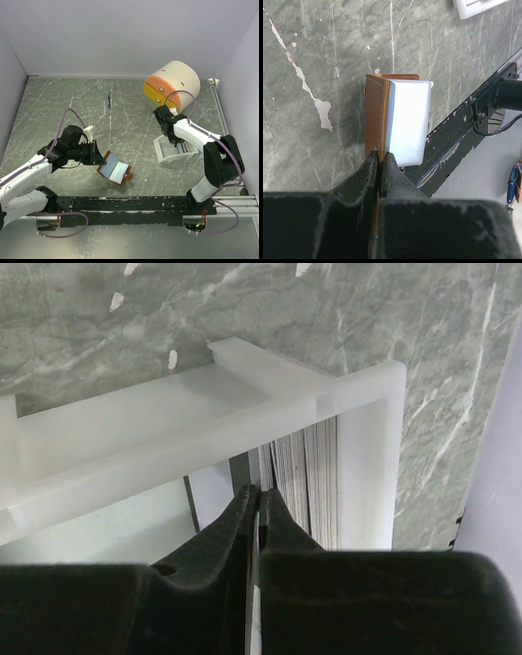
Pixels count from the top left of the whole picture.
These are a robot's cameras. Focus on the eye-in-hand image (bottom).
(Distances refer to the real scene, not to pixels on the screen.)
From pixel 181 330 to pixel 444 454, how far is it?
0.236 meters

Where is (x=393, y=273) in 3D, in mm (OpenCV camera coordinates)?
(72, -100, 212)

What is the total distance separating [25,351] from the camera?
0.477ft

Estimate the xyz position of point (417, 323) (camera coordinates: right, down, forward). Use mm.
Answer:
(95, -82, 237)

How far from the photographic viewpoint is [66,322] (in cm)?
14.8

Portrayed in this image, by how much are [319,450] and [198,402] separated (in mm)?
51

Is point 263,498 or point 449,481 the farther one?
point 449,481

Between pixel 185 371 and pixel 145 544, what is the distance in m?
0.091

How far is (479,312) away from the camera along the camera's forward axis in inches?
10.26

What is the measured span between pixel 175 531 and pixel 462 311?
0.223 m

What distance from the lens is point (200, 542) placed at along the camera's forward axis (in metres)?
0.094

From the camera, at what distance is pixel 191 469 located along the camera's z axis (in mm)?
107

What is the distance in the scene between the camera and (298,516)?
172 millimetres

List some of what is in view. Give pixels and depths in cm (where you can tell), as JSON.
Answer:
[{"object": "credit cards", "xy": [312, 474], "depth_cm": 16.6}, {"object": "white tray", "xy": [197, 422]}]

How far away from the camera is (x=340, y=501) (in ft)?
0.600

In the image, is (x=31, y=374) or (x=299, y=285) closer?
(x=31, y=374)

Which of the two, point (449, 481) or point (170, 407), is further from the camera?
point (449, 481)

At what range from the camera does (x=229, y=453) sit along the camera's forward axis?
0.363 ft
